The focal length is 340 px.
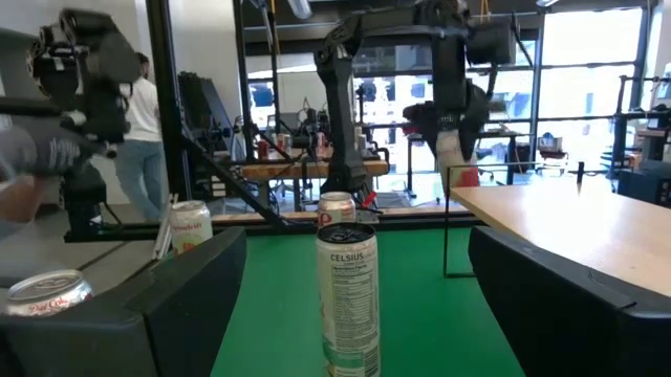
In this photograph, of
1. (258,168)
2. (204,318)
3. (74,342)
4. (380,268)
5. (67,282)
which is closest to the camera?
(74,342)

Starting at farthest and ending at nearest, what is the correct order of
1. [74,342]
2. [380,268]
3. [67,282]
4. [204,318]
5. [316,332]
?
[380,268] → [316,332] → [67,282] → [204,318] → [74,342]

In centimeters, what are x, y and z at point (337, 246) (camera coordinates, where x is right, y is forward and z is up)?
(0.3, 27.0, -4.6)

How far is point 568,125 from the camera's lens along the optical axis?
4.180 meters

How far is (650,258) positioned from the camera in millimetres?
259

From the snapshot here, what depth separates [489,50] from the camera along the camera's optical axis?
21.24 inches

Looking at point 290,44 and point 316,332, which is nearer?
point 316,332

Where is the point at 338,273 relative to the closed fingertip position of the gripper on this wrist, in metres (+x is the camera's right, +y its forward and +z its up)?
(-0.007, 0.164, -0.050)

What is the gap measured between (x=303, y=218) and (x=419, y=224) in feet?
0.979

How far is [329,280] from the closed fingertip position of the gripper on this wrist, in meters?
0.177

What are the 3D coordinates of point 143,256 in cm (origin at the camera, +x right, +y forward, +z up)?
(-41.3, 73.5, -14.8)

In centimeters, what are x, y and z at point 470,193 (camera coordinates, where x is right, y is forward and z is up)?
(19.4, 48.3, -0.8)

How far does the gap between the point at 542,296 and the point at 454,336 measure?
1.317ft

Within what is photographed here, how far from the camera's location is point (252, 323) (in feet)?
1.586

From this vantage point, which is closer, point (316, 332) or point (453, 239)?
point (316, 332)

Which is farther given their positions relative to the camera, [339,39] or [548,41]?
[548,41]

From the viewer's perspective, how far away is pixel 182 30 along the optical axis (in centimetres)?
386.7

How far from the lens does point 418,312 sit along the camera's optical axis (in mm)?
484

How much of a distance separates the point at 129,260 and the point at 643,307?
82.3cm

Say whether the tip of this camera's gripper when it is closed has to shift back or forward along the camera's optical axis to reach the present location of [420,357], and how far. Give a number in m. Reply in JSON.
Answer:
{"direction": "forward", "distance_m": 0.286}

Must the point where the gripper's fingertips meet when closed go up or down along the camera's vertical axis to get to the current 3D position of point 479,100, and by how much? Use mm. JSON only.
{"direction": "up", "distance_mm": 164}

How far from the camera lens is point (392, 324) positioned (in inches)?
18.21

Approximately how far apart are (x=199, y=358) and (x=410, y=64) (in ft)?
13.678

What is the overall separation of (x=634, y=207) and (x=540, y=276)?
43.6cm

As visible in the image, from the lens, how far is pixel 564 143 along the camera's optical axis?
4.215m

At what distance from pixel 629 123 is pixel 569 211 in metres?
4.414

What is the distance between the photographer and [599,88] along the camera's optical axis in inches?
163.15
